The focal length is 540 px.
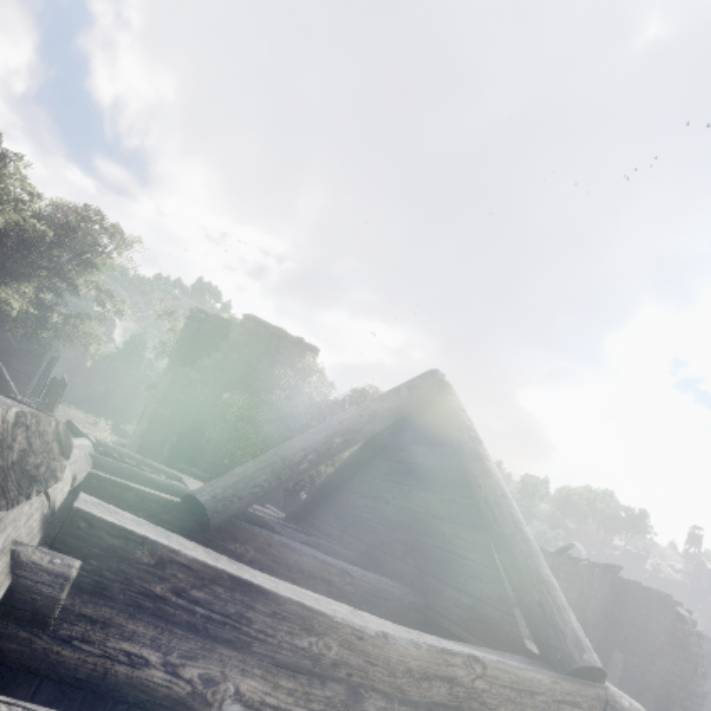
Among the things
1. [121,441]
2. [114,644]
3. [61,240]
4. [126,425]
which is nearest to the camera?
[114,644]

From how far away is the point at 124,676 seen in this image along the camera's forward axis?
111 inches

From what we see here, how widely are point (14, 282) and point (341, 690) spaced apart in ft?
54.6

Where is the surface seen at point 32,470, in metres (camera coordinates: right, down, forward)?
(-1.37, 0.51, 2.35)

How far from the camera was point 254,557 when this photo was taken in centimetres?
560

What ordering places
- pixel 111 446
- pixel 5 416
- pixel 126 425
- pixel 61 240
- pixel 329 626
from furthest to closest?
pixel 126 425 → pixel 61 240 → pixel 111 446 → pixel 329 626 → pixel 5 416

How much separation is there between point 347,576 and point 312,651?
280 cm

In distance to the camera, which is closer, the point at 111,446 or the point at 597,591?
the point at 111,446

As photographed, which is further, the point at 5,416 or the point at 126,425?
the point at 126,425

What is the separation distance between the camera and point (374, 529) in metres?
8.46

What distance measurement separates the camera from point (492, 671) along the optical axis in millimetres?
3744

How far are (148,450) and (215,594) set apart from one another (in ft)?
75.4

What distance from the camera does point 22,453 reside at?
231 centimetres

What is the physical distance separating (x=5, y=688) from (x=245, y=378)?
24056 millimetres

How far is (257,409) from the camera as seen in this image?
20984mm

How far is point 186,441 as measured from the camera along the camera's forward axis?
99.7 feet

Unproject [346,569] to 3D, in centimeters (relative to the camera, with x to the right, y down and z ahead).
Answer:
(-9, 249, 598)

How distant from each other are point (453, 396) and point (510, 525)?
2942mm

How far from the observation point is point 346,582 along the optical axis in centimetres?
595

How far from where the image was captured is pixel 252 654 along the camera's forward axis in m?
3.13

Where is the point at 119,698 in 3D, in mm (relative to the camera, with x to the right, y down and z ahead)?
(-1287, 1902, 2879)

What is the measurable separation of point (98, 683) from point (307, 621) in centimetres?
117
